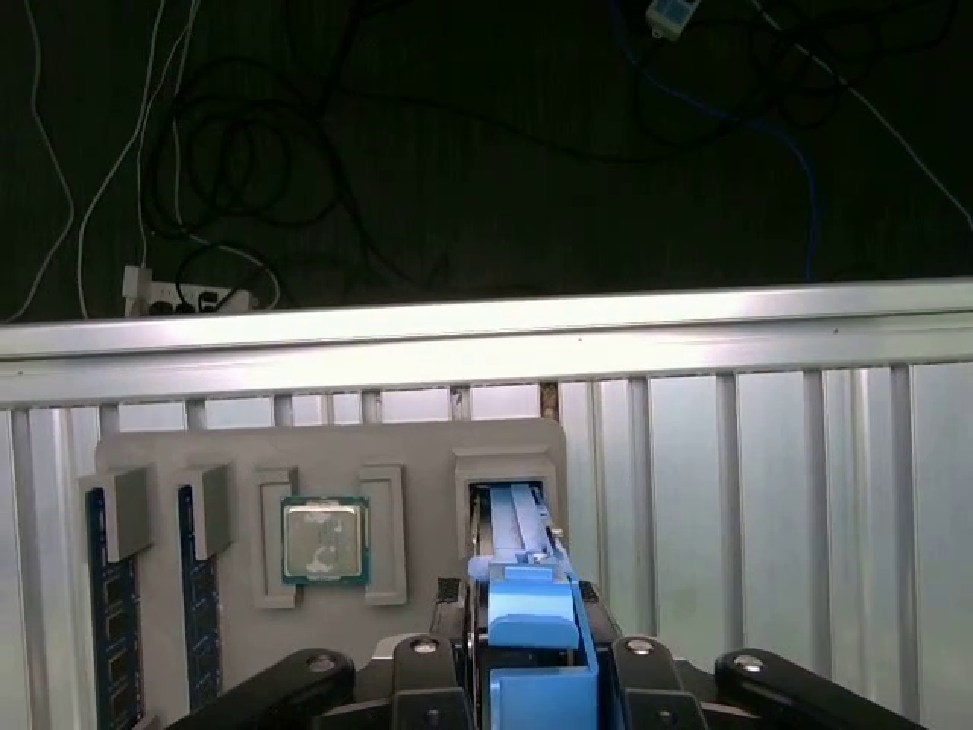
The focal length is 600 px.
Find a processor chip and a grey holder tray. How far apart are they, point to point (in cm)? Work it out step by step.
Processor chip: at (323, 542), depth: about 25.1 cm
Grey holder tray: at (412, 458), depth: about 26.3 cm
Gap across the image: about 5.0 cm
Depth gap = 26.3 - 25.1 = 1.2 cm
Straight-line distance = sqrt(gap across the image^2 + depth gap^2) = sqrt(5.0^2 + 1.2^2) = 5.1 cm
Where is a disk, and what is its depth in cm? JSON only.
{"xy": [525, 571], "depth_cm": 14.0}
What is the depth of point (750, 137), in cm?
110.1
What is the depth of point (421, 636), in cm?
11.3
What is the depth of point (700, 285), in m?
1.106
